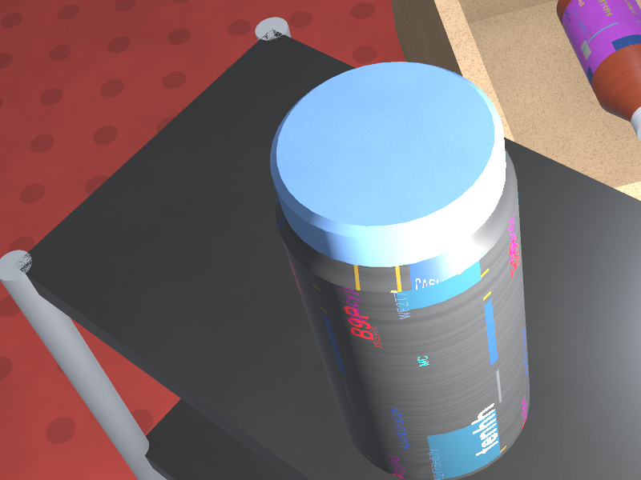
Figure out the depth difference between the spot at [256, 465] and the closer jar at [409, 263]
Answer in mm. about 282 millimetres
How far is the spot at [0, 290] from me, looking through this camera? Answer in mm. about 865 millimetres
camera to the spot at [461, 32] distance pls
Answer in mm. about 629 millimetres
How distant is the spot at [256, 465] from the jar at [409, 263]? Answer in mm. about 304 millimetres
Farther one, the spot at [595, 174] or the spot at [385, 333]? the spot at [595, 174]
